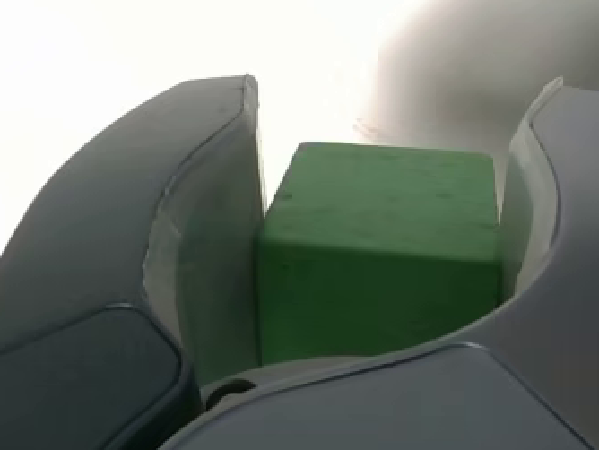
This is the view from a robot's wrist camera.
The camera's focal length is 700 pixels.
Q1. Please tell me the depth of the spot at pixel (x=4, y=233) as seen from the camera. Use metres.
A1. About 0.311 m

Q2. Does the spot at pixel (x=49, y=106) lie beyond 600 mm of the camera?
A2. No

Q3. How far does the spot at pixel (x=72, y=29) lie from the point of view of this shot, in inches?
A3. About 10.3 in

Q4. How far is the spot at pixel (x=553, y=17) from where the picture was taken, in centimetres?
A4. About 23.1 cm

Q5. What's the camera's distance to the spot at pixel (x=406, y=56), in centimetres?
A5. About 24.5 cm

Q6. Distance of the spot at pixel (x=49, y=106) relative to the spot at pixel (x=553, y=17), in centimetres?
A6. About 19.4 cm

